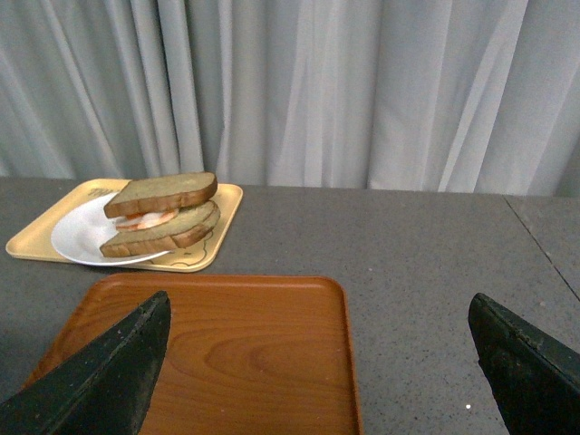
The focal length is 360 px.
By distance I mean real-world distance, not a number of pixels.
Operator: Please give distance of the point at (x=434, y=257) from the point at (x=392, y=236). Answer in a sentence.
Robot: Going straight from the point at (x=434, y=257) to the point at (x=392, y=236) covers 2.7 in.
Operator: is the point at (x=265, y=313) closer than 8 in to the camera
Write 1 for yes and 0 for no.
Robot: 0
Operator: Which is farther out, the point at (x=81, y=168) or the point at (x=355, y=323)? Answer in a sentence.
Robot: Seen from the camera, of the point at (x=81, y=168) and the point at (x=355, y=323) the further one is the point at (x=81, y=168).
